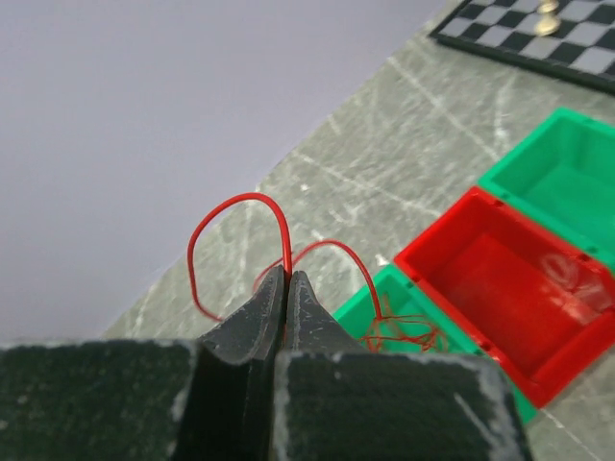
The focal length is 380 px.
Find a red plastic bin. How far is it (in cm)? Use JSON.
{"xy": [526, 293], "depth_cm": 39.4}
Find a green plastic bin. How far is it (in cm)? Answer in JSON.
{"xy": [555, 177], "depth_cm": 43.5}
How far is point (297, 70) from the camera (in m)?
0.595
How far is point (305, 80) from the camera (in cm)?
61.3
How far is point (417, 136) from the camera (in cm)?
55.9
